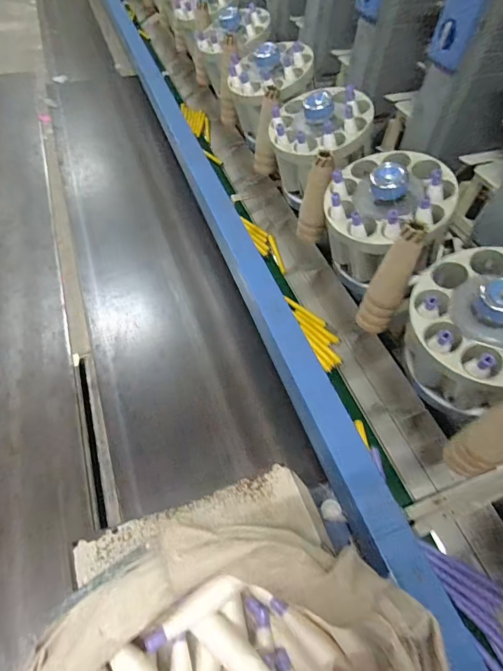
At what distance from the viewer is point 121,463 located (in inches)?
48.01

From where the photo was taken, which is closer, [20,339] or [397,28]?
[397,28]

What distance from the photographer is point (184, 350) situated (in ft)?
4.798

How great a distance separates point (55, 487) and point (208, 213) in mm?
1129

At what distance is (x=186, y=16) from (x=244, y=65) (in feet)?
1.841

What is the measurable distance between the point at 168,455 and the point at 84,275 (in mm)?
878

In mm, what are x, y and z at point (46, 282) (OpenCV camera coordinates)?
(-876, -226, 1630)

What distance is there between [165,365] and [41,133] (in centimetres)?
185.1

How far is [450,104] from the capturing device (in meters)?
0.874

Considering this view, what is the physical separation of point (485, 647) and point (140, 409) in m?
1.116

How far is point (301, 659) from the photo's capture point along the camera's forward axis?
536 mm

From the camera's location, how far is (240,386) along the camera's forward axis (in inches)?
53.93

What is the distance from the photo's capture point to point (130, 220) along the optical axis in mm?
1849

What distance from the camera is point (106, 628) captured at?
465 millimetres

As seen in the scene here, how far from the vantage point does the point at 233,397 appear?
1.353m

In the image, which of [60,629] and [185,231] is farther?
[185,231]

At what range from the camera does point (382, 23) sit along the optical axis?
100.7 cm

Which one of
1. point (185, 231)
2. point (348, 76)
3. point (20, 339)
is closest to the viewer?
point (348, 76)

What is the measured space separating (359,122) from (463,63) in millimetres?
232

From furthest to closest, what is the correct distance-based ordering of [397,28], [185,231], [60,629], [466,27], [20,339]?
[185,231]
[20,339]
[397,28]
[466,27]
[60,629]

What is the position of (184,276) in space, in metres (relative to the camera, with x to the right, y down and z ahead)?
(-0.291, -0.259, 1.667)

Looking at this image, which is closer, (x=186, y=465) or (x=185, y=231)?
(x=186, y=465)

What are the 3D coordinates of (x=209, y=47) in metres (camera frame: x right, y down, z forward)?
(-0.139, -0.957, 1.268)
